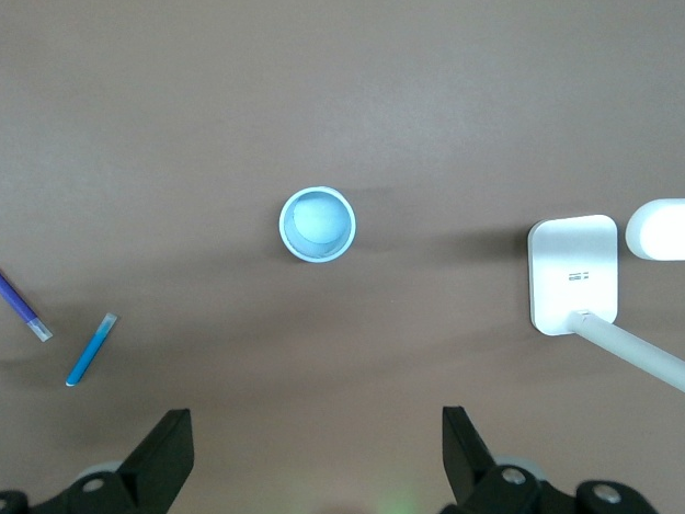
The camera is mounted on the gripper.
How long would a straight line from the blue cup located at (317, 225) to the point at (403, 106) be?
0.196 m
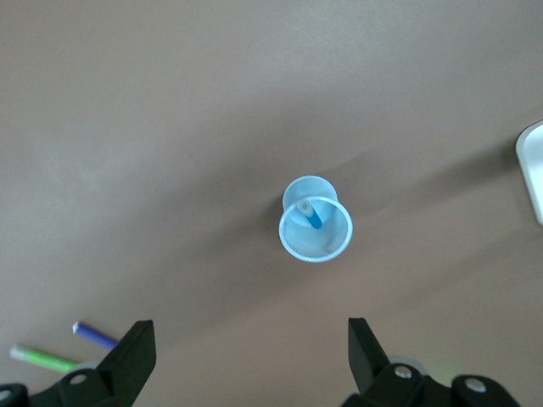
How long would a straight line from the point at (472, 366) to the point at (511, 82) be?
0.484 m
